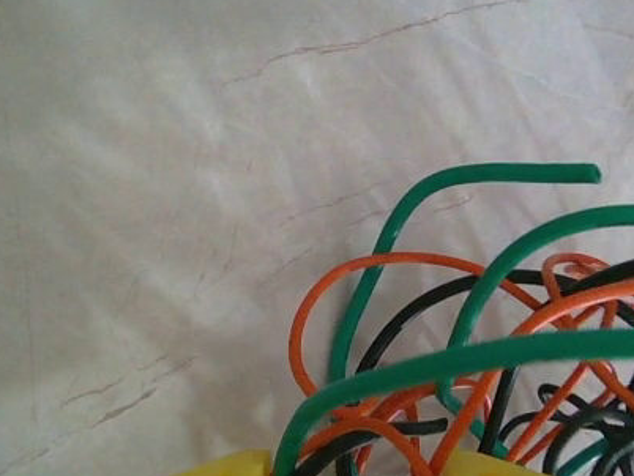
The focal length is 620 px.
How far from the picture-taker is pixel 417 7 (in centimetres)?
12.1

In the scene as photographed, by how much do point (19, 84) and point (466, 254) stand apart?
0.283 ft

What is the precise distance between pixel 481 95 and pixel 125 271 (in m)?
0.080

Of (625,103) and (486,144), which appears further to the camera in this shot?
(625,103)

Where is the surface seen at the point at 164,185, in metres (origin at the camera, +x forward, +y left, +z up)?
(0.099, 0.024, 0.008)

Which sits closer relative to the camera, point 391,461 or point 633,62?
point 391,461

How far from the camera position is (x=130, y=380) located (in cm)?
9.7

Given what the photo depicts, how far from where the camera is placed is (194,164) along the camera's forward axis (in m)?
0.101

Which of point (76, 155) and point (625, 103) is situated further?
point (625, 103)

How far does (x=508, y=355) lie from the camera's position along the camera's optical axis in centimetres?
5.9

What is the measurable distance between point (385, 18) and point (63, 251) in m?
0.071

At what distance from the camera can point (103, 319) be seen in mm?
95

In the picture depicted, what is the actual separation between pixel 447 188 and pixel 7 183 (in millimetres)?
78

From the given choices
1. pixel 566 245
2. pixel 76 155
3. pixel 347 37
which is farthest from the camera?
pixel 566 245

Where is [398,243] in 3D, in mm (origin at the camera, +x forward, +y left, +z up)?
(120, -16, -1)

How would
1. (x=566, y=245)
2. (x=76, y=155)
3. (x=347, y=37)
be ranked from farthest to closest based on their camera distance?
(x=566, y=245) > (x=347, y=37) > (x=76, y=155)

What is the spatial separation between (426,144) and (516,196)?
0.087 feet

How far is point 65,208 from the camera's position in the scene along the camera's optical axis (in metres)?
0.093

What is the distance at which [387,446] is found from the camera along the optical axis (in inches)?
4.62

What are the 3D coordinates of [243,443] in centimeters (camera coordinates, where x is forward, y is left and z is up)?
(10.6, 1.2, -3.5)

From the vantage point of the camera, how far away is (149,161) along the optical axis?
98mm

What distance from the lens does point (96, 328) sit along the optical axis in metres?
0.095
